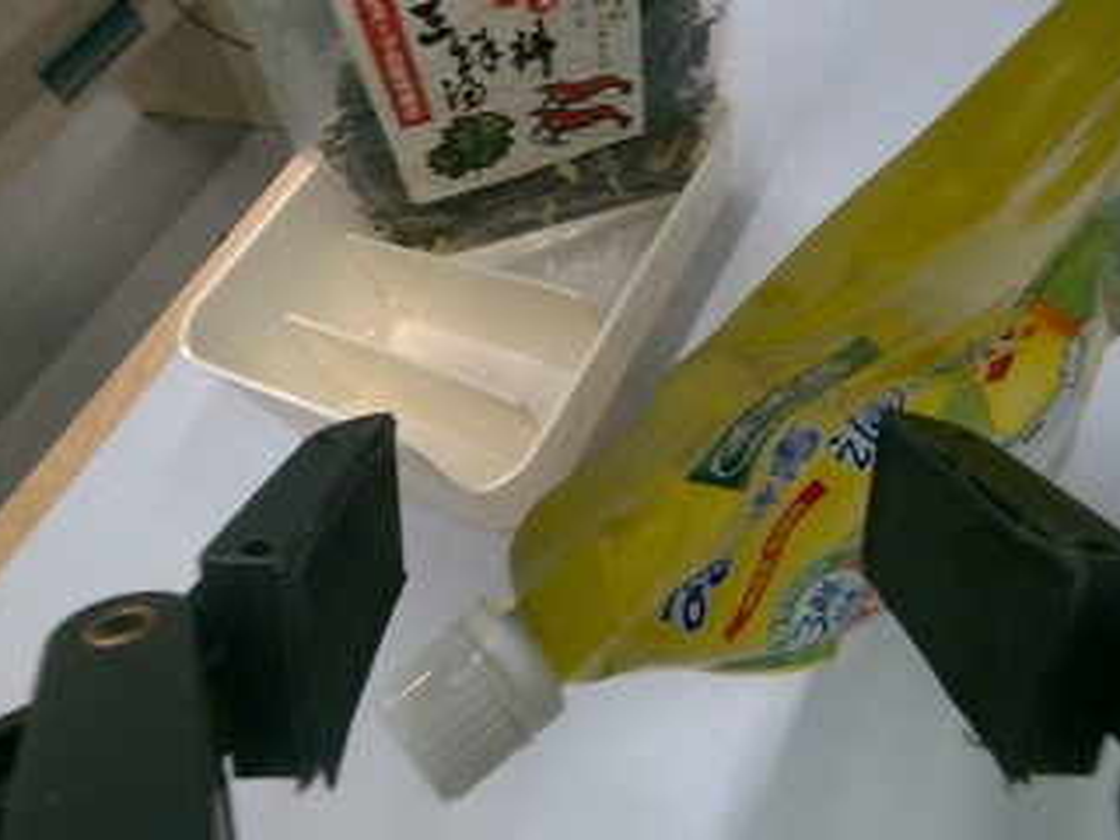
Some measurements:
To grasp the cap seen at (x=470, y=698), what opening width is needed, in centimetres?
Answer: 2.1 cm
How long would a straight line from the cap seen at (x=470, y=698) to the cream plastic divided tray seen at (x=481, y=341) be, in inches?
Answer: 10.6 in
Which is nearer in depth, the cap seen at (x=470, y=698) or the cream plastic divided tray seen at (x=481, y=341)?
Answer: the cap
